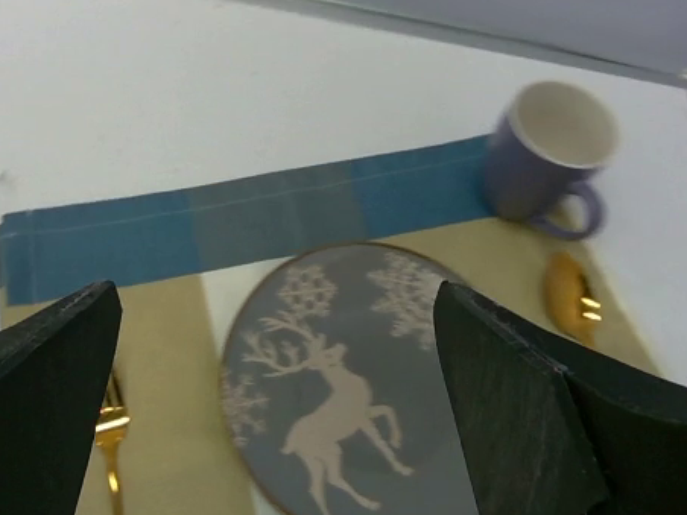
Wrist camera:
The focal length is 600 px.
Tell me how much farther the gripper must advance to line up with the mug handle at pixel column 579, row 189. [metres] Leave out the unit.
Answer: 0.211
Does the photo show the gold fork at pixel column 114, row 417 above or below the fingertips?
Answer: below
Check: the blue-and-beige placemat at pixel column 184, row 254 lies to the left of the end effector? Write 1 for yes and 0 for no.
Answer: 1
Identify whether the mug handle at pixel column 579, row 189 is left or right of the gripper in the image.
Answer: right
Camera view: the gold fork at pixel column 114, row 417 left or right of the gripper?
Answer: left
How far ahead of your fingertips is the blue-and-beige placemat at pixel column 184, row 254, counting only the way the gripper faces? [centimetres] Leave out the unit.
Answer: 19.8
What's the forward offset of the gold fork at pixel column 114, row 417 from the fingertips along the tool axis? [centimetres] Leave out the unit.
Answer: 7.5
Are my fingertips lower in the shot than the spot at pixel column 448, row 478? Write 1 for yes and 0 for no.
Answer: 0
